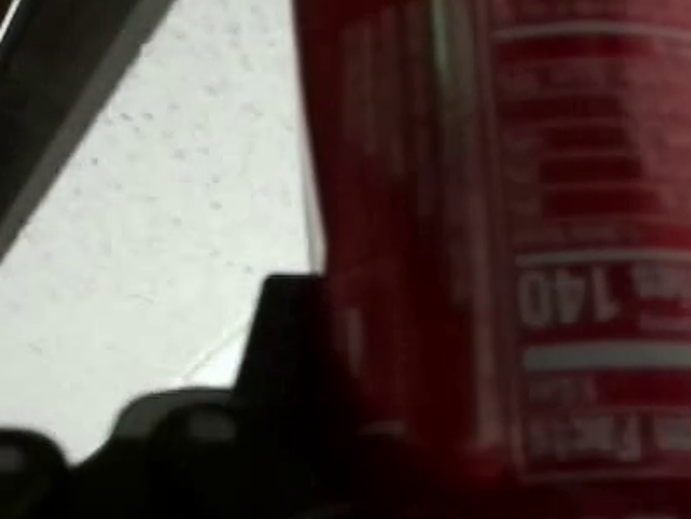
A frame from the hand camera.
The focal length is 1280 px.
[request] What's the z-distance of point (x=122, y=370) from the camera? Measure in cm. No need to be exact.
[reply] 59 cm
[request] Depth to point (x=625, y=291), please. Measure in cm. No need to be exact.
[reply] 13 cm
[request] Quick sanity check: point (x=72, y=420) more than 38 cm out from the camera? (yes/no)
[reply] yes
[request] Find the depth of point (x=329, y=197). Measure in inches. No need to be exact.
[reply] 6 in
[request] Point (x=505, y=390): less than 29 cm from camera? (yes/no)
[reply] yes
